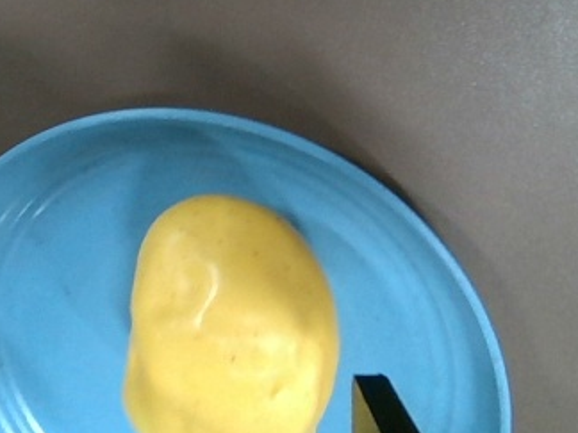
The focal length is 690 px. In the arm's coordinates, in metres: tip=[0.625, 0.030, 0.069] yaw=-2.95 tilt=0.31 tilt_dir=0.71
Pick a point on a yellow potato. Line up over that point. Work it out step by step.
Yellow potato: at (232, 351)
Where the gripper would land: (175, 342)
Offset right in the picture ≈ 0.015 m
Offset up in the picture ≈ -0.002 m
Picture right, in the arm's axes = (cos(yaw), sin(yaw)) = (cos(-2.95), sin(-2.95)) = (-0.982, -0.190)
Picture up, in the arm's axes = (-sin(yaw), cos(yaw)) = (0.190, -0.982)
Move = offset right × picture right + offset up × picture up = 0.015 × (-0.982, -0.190) + (-0.002) × (0.190, -0.982) = (-0.015, -0.001) m
Target = tip + move = (0.625, 0.030) + (-0.015, -0.001) = (0.610, 0.029) m
Distance to move = √((-0.015)² + (-0.001)²) = 0.015 m
Lined up before the move (within 0.02 m)? 0.015 < 0.02, so yes
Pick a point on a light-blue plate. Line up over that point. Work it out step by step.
Light-blue plate: at (25, 278)
Where the gripper would land: (175, 342)
Offset right in the picture ≈ -0.068 m
Offset up in the picture ≈ -0.011 m (measured in the arm's xy plane; from this camera angle, the point appears above the landing spot)
Picture right, in the arm's axes = (cos(yaw), sin(yaw)) = (cos(-2.95), sin(-2.95)) = (-0.982, -0.190)
Picture up, in the arm's axes = (-sin(yaw), cos(yaw)) = (0.190, -0.982)
Move = offset right × picture right + offset up × picture up = -0.068 × (-0.982, -0.190) + (-0.011) × (0.190, -0.982) = (0.065, 0.024) m
Target = tip + move = (0.625, 0.030) + (0.065, 0.024) = (0.690, 0.054) m
Distance to move = √(0.065² + 0.024²) = 0.069 m
Lined up before the move (within 0.02 m)? 0.069 ≥ 0.02, so no
